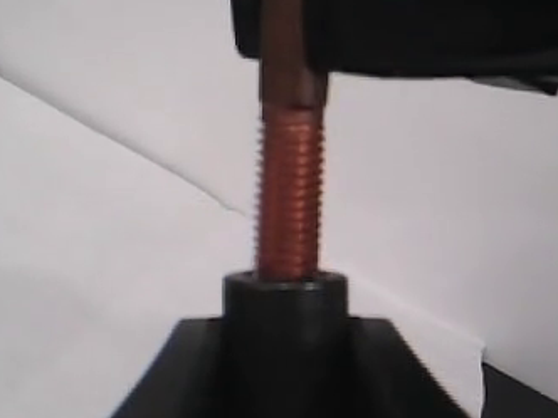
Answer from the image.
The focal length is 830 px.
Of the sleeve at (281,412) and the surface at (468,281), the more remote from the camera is the surface at (468,281).
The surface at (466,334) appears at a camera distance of 74.9cm.
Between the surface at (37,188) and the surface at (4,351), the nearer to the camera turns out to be the surface at (4,351).
